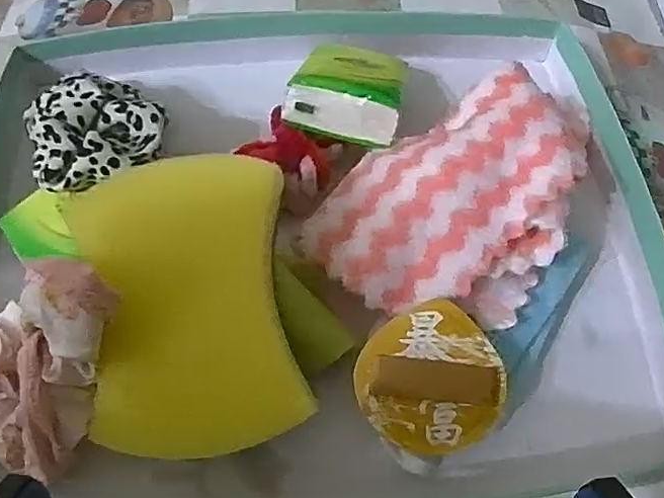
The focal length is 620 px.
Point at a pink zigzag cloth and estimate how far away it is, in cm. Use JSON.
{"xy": [447, 202], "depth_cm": 21.3}
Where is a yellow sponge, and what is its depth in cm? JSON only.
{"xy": [194, 314], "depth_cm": 19.3}
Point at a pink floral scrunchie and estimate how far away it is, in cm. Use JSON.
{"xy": [32, 364], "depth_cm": 19.0}
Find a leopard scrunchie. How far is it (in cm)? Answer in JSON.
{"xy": [93, 127], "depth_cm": 23.5}
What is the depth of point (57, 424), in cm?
19.5
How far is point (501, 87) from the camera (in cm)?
23.5
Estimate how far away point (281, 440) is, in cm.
22.4
